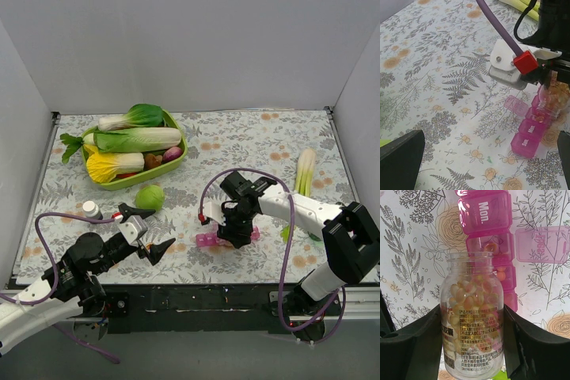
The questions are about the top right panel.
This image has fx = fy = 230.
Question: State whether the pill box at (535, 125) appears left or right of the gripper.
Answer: right

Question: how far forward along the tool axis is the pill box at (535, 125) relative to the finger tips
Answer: 5.3 inches from the fingertips.

